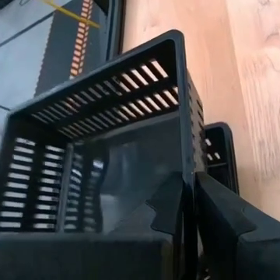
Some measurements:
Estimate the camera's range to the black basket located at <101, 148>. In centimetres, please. Around 20.8 centimetres
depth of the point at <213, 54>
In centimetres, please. Around 28.1 centimetres
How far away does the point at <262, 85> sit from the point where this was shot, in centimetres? Around 23.4 centimetres
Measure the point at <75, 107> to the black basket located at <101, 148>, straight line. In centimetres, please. Around 3.8 centimetres
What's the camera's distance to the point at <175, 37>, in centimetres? Around 13.5 centimetres
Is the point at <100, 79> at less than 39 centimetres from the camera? Yes
